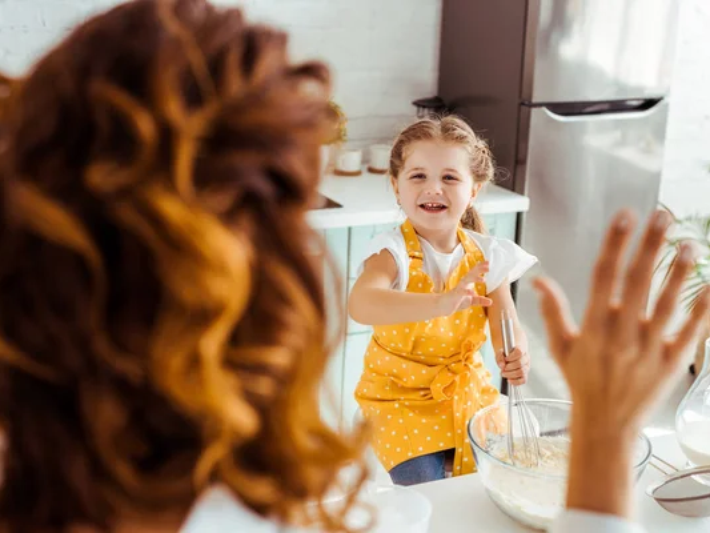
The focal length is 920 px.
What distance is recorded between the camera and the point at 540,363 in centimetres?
314

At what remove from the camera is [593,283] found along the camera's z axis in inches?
28.3

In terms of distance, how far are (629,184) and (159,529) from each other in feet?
8.71

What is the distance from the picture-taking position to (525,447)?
142 centimetres

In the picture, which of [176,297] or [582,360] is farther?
[582,360]

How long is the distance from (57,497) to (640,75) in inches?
106

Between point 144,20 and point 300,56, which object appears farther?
point 300,56

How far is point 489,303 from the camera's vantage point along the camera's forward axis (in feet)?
5.31

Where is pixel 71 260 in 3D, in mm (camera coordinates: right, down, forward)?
(-175, -4, 569)

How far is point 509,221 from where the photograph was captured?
2882 millimetres

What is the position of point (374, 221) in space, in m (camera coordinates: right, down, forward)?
(0.06, -0.12, 2.57)

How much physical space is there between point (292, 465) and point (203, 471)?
0.07 metres

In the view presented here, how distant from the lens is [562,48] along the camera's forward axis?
9.20 ft

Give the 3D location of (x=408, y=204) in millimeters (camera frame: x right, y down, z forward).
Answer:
(111, -129, 1922)

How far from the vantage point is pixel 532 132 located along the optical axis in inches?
111

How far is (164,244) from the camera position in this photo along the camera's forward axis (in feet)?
1.84

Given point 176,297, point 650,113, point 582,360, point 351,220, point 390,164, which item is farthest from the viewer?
point 650,113

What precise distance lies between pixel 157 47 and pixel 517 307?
252 centimetres

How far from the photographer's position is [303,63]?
65 centimetres

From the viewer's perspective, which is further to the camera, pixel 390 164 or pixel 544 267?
pixel 544 267

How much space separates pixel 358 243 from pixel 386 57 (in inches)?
33.5

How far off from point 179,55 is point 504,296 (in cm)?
150

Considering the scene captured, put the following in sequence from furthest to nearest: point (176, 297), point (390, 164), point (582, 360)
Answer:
point (390, 164)
point (582, 360)
point (176, 297)
